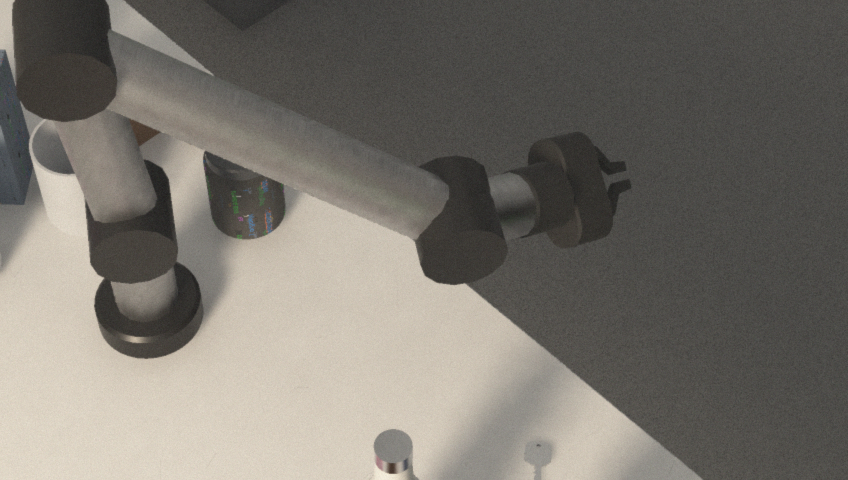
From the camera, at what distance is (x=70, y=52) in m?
1.267

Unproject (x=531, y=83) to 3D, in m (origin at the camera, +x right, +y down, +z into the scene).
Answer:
(0.179, -0.260, 2.770)

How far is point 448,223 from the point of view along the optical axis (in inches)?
55.85

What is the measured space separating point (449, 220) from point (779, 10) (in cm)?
161.8

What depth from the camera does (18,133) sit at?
167.6 centimetres

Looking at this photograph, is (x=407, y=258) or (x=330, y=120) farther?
(x=330, y=120)

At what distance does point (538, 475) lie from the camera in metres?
1.518

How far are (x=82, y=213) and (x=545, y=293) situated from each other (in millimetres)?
1009

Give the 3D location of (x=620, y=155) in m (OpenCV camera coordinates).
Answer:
(0.316, -0.136, 2.676)

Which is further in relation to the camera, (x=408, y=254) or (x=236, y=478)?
(x=408, y=254)

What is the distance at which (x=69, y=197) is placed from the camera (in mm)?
1634

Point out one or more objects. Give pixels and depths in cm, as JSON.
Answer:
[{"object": "key", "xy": [538, 456], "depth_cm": 153.0}]

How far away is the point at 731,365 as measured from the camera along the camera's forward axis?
243.5 cm

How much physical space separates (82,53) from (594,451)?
1.966 feet

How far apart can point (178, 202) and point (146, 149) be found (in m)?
0.082

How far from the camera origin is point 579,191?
1521mm

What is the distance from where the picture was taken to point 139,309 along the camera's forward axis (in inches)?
61.51

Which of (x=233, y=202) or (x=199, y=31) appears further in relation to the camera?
(x=199, y=31)
